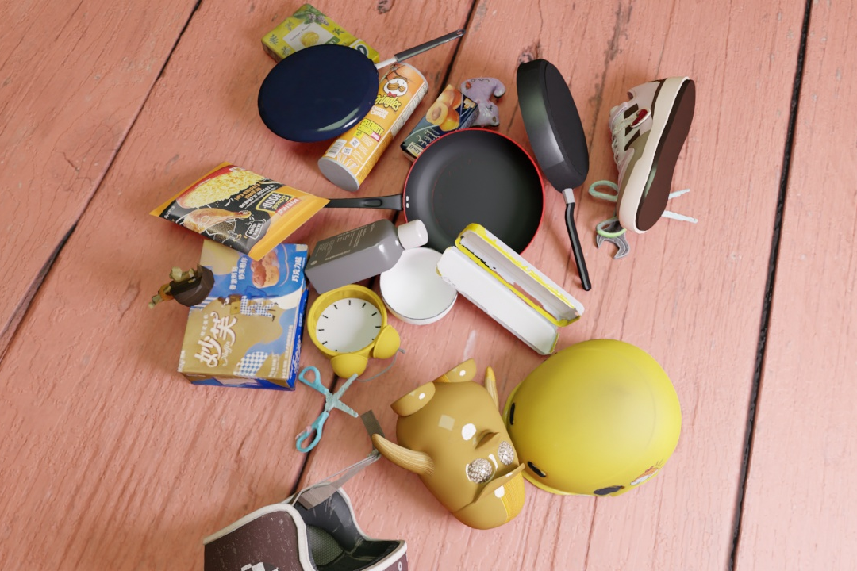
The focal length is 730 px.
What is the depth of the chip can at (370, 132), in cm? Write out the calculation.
Opposite edges: (414, 68), (332, 183)
Physical size across the view ~ 22.7 cm
Size in pixels = sqrt((414 - 332)**2 + (183 - 68)**2) = 141 px
Depth = focal length * physical size / size in pixels = 730 * 22.7 / 141 = 117.5 cm
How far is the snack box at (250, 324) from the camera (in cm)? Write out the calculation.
Opposite edges: (214, 241), (214, 386)
Physical size across the view ~ 20.8 cm
Size in pixels = 386 - 241 = 145 px
Depth = focal length * physical size / size in pixels = 730 * 20.8 / 145 = 104.7 cm
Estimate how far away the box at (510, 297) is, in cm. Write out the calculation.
Opposite edges: (445, 249), (557, 338)
Physical size across the view ~ 20.2 cm
Size in pixels = sqrt((557 - 445)**2 + (338 - 249)**2) = 143 px
Depth = focal length * physical size / size in pixels = 730 * 20.2 / 143 = 103.1 cm
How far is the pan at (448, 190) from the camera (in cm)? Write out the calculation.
Opposite edges: (326, 206), (544, 210)
Physical size across the view ~ 32.6 cm
Size in pixels = sqrt((544 - 326)**2 + (210 - 206)**2) = 218 px
Depth = focal length * physical size / size in pixels = 730 * 32.6 / 218 = 109.2 cm
